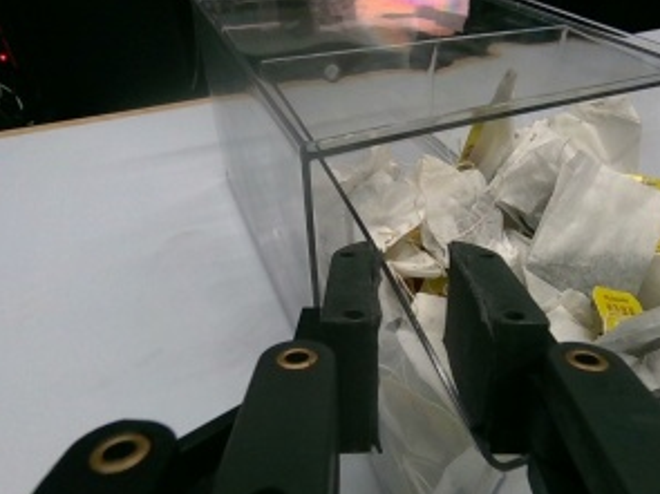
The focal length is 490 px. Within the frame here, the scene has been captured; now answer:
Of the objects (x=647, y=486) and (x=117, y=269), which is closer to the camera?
(x=647, y=486)

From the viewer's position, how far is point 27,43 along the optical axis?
5.557 ft

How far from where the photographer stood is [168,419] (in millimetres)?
194

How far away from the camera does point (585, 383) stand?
6.2 cm

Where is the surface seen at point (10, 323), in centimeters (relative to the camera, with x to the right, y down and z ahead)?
(-15.0, 3.6, 23.7)

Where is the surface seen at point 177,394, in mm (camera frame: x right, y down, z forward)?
(-62, 60, 202)

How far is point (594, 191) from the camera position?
169mm

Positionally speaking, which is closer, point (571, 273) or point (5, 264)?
point (571, 273)

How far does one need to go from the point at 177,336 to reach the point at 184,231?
8.0cm

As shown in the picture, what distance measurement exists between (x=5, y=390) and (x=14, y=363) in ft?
0.044

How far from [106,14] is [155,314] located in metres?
1.594

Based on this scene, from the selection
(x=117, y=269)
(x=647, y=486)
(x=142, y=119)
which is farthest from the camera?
(x=142, y=119)

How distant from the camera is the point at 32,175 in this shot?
1.121 feet

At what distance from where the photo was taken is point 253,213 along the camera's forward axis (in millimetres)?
256

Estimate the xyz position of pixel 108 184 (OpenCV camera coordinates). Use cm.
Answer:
(-14.4, -4.1, 32.8)

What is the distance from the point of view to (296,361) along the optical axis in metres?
0.072

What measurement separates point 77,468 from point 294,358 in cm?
2.9

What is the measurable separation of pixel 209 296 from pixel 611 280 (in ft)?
0.589

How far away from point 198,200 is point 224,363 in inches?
5.17

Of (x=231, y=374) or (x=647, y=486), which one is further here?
(x=231, y=374)

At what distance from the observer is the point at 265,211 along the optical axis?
0.217 metres

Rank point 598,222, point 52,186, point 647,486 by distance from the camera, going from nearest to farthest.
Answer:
1. point 647,486
2. point 598,222
3. point 52,186

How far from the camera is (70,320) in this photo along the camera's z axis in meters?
0.237
